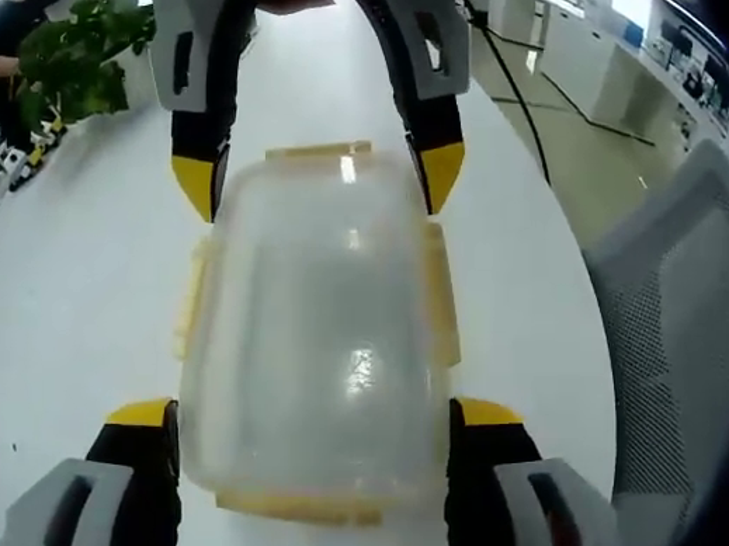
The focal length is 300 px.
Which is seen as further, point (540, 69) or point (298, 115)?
point (540, 69)

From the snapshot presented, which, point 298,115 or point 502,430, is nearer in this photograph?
point 502,430

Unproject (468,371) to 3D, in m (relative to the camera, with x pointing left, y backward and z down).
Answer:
(-0.065, -0.169, 0.060)

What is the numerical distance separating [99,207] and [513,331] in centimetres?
45.5

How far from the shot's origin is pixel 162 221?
23.5cm

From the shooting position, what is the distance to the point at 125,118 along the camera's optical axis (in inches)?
14.34

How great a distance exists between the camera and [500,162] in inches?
9.80

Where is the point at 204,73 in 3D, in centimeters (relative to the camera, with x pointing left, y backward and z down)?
(5.6, -7.8, -7.3)

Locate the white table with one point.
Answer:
(52, 303)

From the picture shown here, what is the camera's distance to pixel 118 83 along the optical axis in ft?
0.898

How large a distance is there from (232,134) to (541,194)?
329 mm

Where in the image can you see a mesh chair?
(684, 303)

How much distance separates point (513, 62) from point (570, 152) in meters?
1.319

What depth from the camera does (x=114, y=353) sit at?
175 mm

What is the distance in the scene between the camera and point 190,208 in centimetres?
23.9

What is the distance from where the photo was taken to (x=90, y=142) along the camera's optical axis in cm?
35.1

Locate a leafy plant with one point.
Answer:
(80, 51)

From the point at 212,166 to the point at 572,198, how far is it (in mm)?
1695

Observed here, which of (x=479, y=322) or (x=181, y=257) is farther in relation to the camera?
(x=181, y=257)

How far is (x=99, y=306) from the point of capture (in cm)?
19.4
